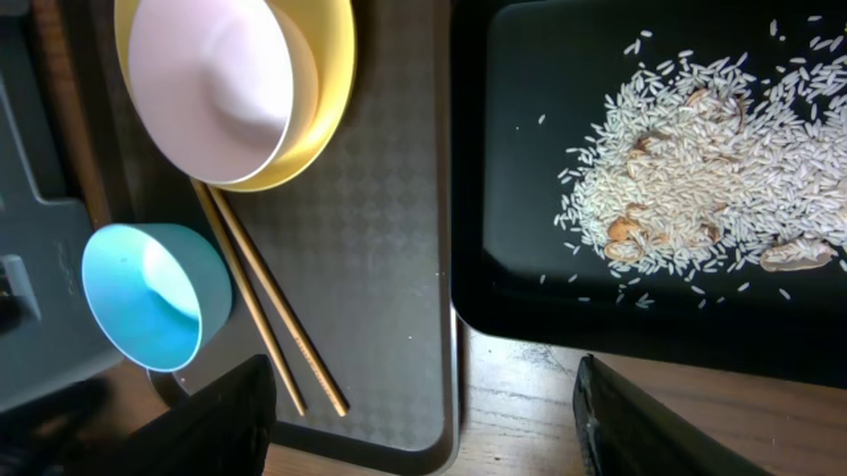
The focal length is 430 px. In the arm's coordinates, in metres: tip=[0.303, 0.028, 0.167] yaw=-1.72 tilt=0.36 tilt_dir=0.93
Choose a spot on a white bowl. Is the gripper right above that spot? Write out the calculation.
White bowl: at (221, 70)
Spot straight below the gripper: (514, 221)
Error right in the picture ≈ -0.202 m
Error up in the picture ≈ 0.091 m
Picture right, in the arm's axes = (cos(yaw), sin(yaw)) = (cos(-1.72), sin(-1.72)) = (-0.149, -0.989)
Picture up, in the arm's axes = (-sin(yaw), cos(yaw)) = (0.989, -0.149)
Move = error right · picture right + error up · picture up = -0.202 · (-0.149, -0.989) + 0.091 · (0.989, -0.149) = (0.120, 0.186) m
Goal = tip + move = (0.303, 0.028) + (0.120, 0.186) = (0.423, 0.214) m
Length of the move = √(0.120² + 0.186²) = 0.221 m
Lined up (within 0.02 m)? 0.221 ≥ 0.02, so no
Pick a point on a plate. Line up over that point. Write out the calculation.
Plate: at (334, 53)
Spot straight below the gripper: (514, 221)
Error right in the picture ≈ -0.111 m
Error up in the picture ≈ 0.097 m
Picture right, in the arm's axes = (cos(yaw), sin(yaw)) = (cos(-1.72), sin(-1.72)) = (-0.149, -0.989)
Picture up, in the arm's axes = (-sin(yaw), cos(yaw)) = (0.989, -0.149)
Move = error right · picture right + error up · picture up = -0.111 · (-0.149, -0.989) + 0.097 · (0.989, -0.149) = (0.112, 0.095) m
Goal = tip + move = (0.303, 0.028) + (0.112, 0.095) = (0.415, 0.123) m
Length of the move = √(0.112² + 0.095²) = 0.147 m
Lined up already (within 0.02 m)? 0.147 ≥ 0.02, so no
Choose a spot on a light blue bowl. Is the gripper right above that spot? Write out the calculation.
Light blue bowl: at (156, 284)
Spot straight below the gripper: (514, 221)
Error right in the picture ≈ -0.306 m
Error up in the picture ≈ -0.082 m
Picture right, in the arm's axes = (cos(yaw), sin(yaw)) = (cos(-1.72), sin(-1.72)) = (-0.149, -0.989)
Picture up, in the arm's axes = (-sin(yaw), cos(yaw)) = (0.989, -0.149)
Move = error right · picture right + error up · picture up = -0.306 · (-0.149, -0.989) + (-0.082) · (0.989, -0.149) = (-0.036, 0.315) m
Goal = tip + move = (0.303, 0.028) + (-0.036, 0.315) = (0.267, 0.343) m
Length of the move = √((-0.036)² + 0.315²) = 0.317 m
Lined up (within 0.02 m)? 0.317 ≥ 0.02, so no
